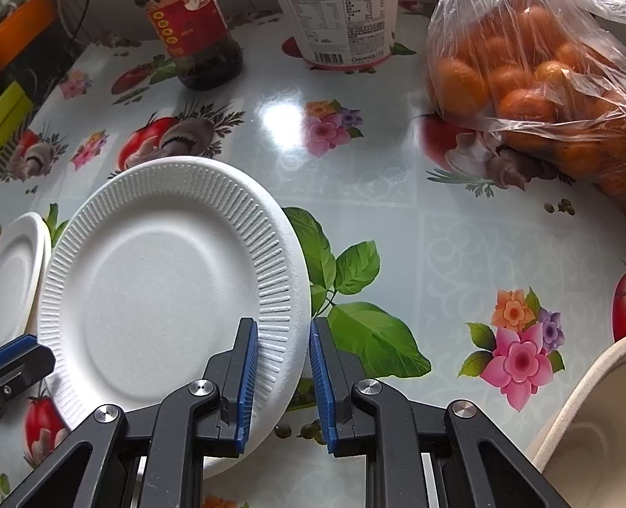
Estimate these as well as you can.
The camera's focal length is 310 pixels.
Tell me how much more distant the surface at [339, 53] is than the surface at [205, 202]. I need it in millimeters. A rough figure will do.
=> Something like 58 mm.
What's the distance from my viewpoint to the surface at [458, 353]? I need it in millimeters. A rough figure will do.
=> It's about 126 mm away.
I want to know how far the surface at [466, 319] is from the camera. I need it in millimeters. A rough figure will do.
=> It's about 132 mm away.
Could you check which is nearer to the camera, the surface at [128, 83] or the surface at [44, 294]?
=> That's the surface at [44, 294].
Along the viewing direction, how far away is the surface at [101, 203]? I need it in millimeters. A rough figure will do.
=> Estimated at 161 mm.
How far from the surface at [339, 53] is the surface at [128, 83]? I need it in millimeters. A rough figure will do.
=> I get 281 mm.
Give the 3D distance separating the surface at [101, 203] and the surface at [205, 202]. I need it in millimeters. A rough figure will do.
=> 77 mm or so.
